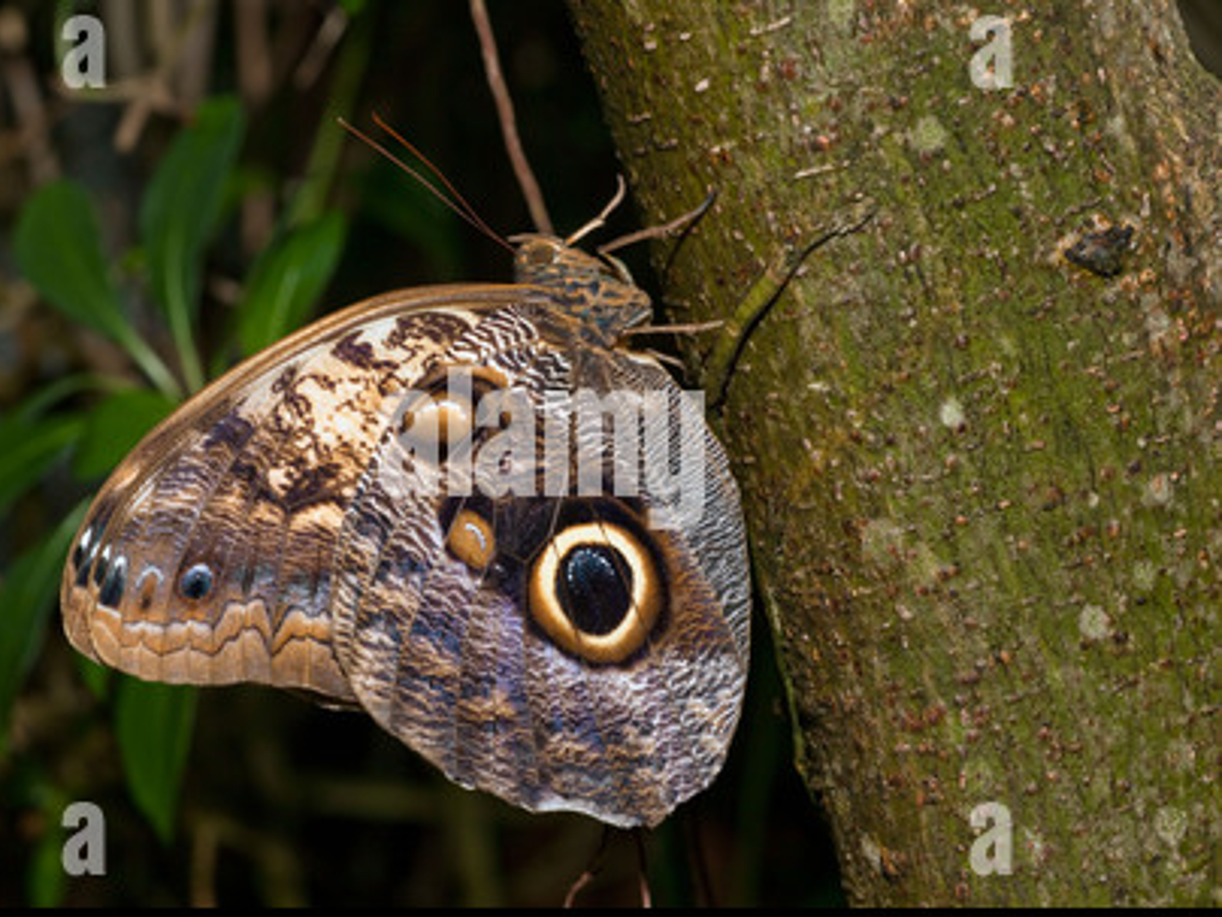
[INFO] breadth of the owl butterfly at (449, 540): 7.3 cm.
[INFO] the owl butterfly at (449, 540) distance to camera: 23.1 cm.
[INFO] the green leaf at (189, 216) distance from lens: 29.0 cm.
